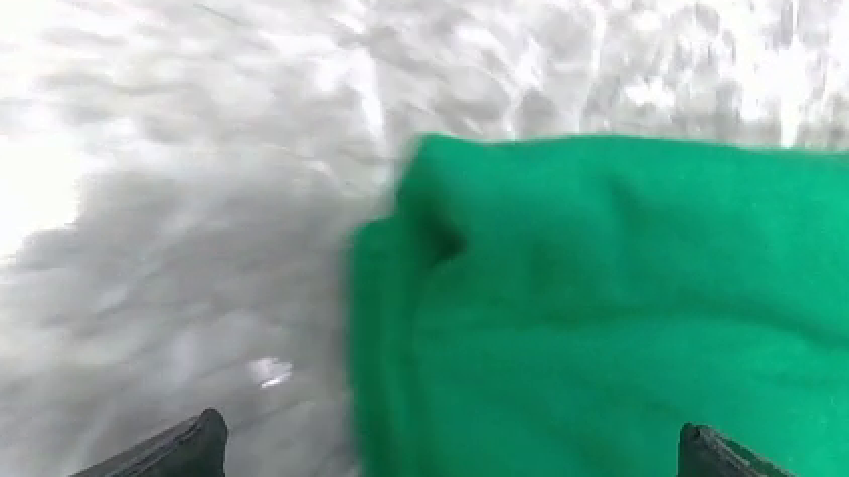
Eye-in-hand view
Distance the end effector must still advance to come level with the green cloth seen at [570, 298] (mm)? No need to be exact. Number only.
42
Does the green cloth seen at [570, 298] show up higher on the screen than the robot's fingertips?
yes
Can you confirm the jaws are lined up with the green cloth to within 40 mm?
yes
